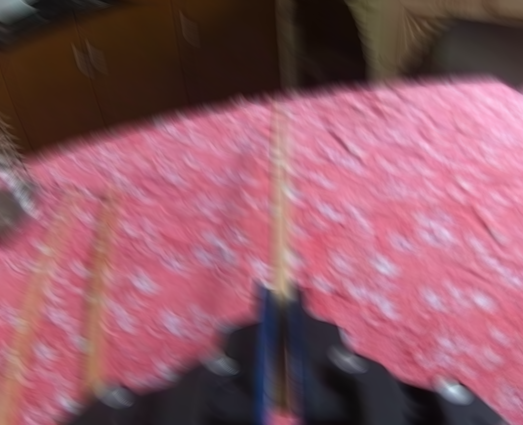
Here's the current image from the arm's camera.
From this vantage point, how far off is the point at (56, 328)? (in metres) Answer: About 0.168 metres
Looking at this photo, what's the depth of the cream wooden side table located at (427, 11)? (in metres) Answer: About 0.530 metres
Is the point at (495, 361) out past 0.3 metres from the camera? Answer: Nope
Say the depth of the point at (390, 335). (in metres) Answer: About 0.152 metres
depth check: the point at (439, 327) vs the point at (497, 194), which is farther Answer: The point at (497, 194)
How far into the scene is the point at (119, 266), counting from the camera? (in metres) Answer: About 0.203 metres
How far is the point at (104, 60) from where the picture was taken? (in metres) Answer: About 1.110 metres
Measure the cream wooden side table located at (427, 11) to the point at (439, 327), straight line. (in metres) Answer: About 0.637 metres
